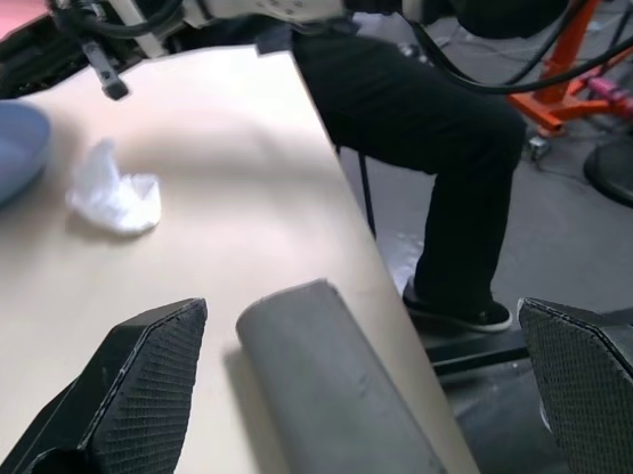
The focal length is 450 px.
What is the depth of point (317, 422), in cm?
19.0
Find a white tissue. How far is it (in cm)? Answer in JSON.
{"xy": [119, 202], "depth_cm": 32.2}
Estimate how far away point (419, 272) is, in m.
1.085
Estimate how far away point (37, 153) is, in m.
0.367
